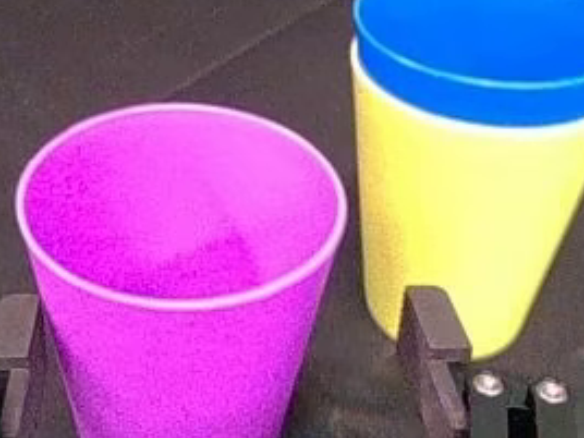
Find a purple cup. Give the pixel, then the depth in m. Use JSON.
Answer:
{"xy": [188, 306], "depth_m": 0.142}

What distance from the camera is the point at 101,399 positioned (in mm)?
170

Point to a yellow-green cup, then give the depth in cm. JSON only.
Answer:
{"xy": [473, 212], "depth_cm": 20.4}

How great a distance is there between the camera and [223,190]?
19.9 centimetres

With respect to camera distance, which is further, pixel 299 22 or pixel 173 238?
pixel 299 22

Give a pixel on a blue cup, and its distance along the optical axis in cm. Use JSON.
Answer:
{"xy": [495, 35], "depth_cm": 23.7}

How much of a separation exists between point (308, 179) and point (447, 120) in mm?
33

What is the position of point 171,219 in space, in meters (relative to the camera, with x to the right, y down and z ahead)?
(-0.029, 0.000, 0.204)

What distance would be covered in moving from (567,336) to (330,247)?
0.123 m

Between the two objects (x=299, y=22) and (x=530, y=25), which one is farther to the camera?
(x=299, y=22)

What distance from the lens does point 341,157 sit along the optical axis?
31.8 cm

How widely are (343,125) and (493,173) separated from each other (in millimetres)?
143

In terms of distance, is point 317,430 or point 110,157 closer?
point 110,157

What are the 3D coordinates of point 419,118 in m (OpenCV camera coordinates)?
(0.027, -0.022, 0.192)

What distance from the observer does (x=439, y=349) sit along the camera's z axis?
0.174 meters

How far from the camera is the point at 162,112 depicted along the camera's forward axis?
0.186m

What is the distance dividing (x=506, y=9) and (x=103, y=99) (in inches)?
6.80

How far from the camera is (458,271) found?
220mm

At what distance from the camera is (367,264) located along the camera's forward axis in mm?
250

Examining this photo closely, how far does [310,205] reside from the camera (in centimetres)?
18.1
